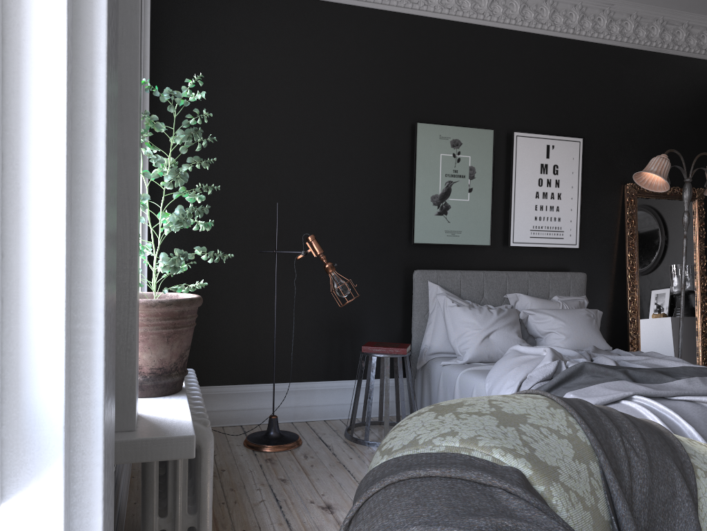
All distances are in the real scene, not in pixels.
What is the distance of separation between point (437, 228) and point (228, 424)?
245cm

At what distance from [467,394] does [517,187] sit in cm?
222

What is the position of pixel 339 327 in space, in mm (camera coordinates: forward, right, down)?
(5270, -122, 427)

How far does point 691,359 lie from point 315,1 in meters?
5.03

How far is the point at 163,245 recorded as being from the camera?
4.80 metres

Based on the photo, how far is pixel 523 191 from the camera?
570 centimetres

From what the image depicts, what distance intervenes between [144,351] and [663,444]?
1.56 metres

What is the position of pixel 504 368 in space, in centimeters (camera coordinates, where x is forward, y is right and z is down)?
(415, 102, 62)

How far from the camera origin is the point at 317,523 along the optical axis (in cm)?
322

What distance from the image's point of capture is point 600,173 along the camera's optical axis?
6019 millimetres

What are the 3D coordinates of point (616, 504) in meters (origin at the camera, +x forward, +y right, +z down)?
(1.07, 0.46, 0.40)

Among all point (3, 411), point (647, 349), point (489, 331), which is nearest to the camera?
point (3, 411)

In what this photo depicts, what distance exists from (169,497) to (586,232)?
16.3 ft

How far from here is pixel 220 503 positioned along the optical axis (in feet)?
11.3

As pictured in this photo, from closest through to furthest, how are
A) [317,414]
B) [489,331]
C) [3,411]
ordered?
[3,411], [489,331], [317,414]

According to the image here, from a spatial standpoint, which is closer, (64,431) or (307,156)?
(64,431)

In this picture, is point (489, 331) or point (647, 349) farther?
point (647, 349)

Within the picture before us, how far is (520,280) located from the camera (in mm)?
5608

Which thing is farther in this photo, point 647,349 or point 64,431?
point 647,349

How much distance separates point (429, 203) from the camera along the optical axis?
542cm

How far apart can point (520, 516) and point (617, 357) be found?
13.2 feet

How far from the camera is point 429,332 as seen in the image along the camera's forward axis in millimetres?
5206

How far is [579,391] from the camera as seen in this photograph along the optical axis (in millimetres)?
3388
